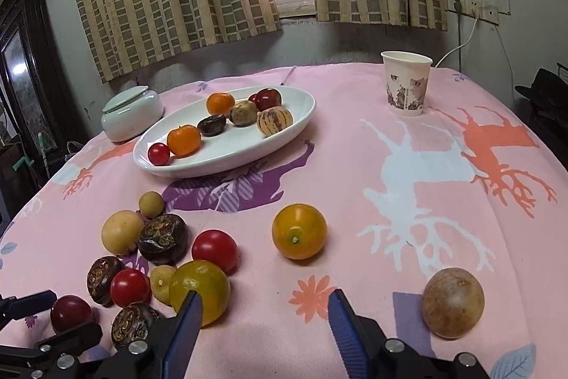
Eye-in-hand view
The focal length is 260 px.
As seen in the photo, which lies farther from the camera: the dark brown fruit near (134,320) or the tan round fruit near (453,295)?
the dark brown fruit
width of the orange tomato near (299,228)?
1.4 in
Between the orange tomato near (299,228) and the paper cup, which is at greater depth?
the paper cup
